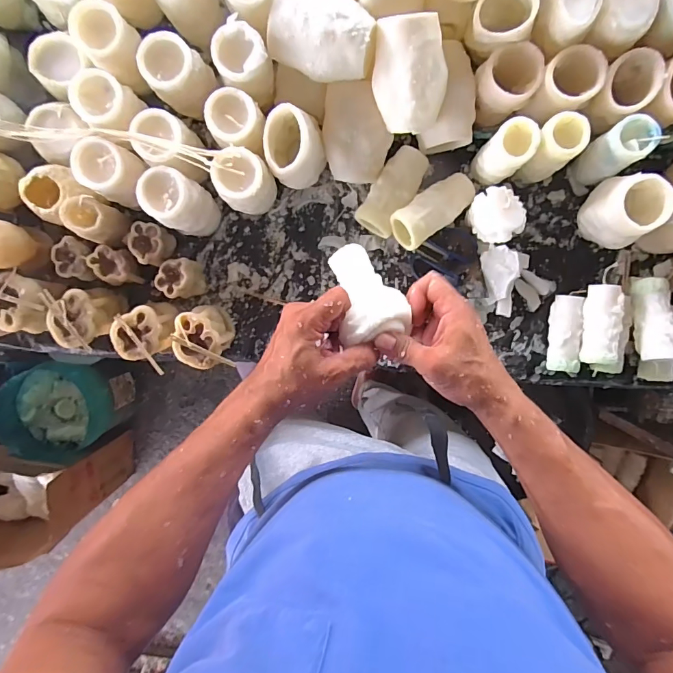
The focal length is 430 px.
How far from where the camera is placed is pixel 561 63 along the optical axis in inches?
19.00

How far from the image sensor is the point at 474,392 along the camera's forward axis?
366 mm

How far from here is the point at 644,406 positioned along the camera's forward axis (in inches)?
38.57

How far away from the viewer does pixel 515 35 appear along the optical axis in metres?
0.456

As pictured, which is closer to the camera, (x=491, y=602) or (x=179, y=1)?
(x=491, y=602)

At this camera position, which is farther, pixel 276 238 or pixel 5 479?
pixel 5 479

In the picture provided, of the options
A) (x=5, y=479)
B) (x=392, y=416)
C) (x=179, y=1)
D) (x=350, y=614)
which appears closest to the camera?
(x=350, y=614)

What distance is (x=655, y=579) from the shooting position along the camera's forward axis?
0.307m

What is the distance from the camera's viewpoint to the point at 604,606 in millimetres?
334

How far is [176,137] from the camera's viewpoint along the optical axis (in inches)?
19.02

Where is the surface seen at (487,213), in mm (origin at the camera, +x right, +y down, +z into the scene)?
(186, -151, 512)

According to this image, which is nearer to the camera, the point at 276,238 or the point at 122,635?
the point at 122,635

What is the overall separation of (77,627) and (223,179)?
0.423 meters

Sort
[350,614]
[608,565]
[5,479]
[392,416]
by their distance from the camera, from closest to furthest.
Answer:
[350,614] → [608,565] → [392,416] → [5,479]

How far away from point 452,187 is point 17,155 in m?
0.561

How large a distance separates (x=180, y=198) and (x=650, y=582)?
56.4cm

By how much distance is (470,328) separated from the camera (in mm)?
370

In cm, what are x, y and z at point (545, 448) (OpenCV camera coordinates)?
(17.7, 9.4, 35.8)

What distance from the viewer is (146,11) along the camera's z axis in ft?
1.699

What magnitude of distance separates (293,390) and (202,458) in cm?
9.3

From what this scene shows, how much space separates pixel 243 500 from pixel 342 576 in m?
0.283

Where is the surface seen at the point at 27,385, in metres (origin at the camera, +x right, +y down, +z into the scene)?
(-0.763, 0.121, 1.089)

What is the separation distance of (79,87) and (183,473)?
43.7cm
